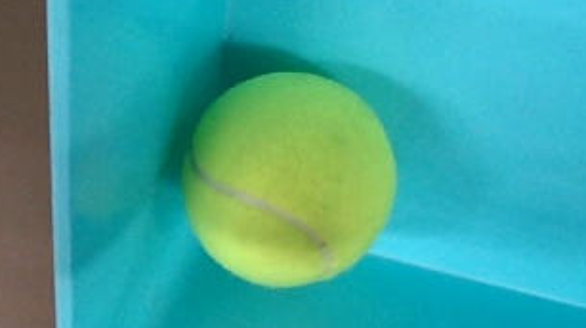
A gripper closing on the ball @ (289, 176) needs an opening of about 6.3 cm.
